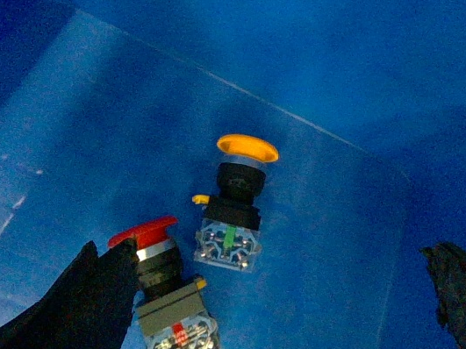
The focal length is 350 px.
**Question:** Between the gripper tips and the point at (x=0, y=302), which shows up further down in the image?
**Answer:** In the image, the point at (x=0, y=302) appears further down.

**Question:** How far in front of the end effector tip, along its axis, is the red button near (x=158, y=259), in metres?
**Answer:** Something like 0.061 metres.

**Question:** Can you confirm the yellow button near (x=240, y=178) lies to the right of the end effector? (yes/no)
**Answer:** no

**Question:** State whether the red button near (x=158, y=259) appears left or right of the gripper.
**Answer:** Left for the red button near (x=158, y=259).

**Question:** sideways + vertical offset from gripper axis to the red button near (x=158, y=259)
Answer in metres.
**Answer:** It's 0.061 metres left and 0.063 metres down.

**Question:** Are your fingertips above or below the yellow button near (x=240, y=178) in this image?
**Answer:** In the image, the fingertips are below the yellow button near (x=240, y=178).

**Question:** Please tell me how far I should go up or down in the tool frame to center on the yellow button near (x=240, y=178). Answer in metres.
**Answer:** It's 0.038 metres down.

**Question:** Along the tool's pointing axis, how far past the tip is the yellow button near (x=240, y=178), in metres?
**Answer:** I'd say 0.104 metres.

